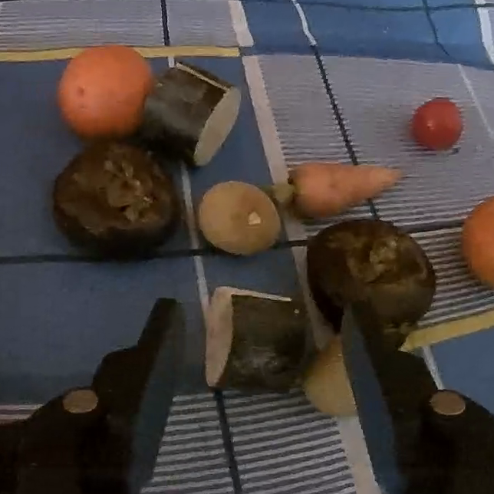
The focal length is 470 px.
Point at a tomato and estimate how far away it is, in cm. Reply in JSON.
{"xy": [436, 123], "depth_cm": 20.8}
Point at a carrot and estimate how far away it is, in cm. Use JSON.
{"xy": [342, 186], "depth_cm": 17.7}
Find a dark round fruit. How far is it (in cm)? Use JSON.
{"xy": [373, 274], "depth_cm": 14.7}
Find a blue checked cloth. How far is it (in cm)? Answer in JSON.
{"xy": [342, 21], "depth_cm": 26.4}
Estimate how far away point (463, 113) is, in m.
0.243
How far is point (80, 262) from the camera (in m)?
0.155
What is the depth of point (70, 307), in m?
0.146
